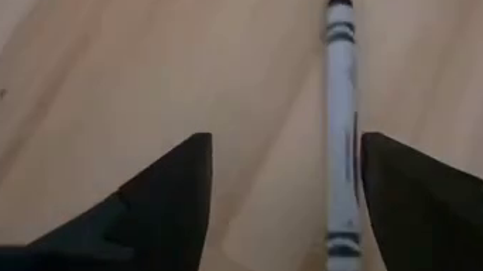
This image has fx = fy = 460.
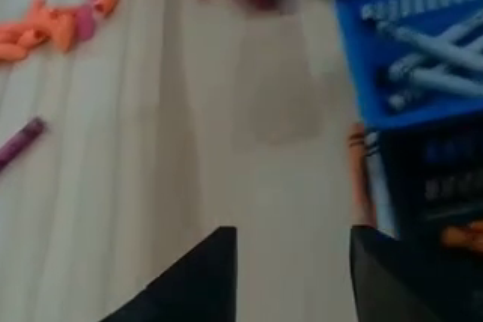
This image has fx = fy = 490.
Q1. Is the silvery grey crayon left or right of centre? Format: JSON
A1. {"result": "right"}

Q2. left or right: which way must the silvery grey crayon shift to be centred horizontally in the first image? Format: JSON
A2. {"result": "left"}

